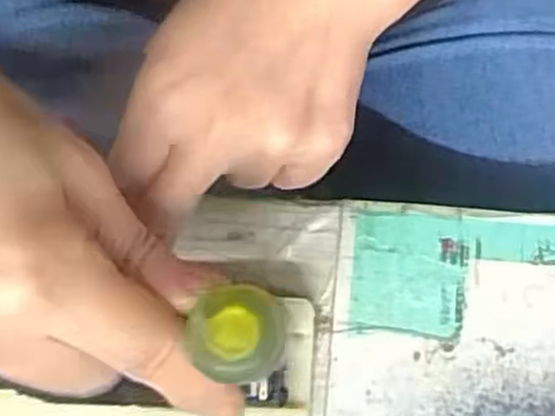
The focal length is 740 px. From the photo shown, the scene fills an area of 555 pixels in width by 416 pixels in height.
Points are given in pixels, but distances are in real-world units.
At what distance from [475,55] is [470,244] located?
0.105m

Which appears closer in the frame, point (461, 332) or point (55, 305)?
point (55, 305)

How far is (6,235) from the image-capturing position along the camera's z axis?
17.1 cm

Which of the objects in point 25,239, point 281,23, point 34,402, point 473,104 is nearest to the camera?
point 25,239

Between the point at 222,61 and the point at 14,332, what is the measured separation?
9.4 cm

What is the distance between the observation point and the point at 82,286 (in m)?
0.179

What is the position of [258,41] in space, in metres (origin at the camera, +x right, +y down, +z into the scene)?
(-0.006, -0.052, 0.228)

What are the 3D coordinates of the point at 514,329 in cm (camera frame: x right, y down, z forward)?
(8.5, 4.3, 26.2)

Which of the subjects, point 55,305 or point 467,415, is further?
point 467,415

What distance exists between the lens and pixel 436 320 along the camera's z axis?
10.44 inches

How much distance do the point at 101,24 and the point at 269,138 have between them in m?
0.151

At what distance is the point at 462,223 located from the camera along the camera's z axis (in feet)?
0.876

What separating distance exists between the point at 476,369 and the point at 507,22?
16.2 centimetres

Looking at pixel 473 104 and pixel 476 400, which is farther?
pixel 473 104

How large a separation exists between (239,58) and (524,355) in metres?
0.143

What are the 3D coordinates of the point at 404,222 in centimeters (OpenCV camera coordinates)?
(4.7, 0.5, 27.0)

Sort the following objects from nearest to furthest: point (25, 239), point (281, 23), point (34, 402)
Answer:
point (25, 239), point (281, 23), point (34, 402)

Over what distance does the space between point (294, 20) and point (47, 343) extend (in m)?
0.116

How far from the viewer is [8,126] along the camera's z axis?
0.612 feet

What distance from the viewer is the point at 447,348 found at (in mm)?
263

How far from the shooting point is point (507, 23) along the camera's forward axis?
12.93 inches

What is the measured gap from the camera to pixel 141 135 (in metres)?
0.228

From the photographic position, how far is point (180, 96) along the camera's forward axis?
223mm
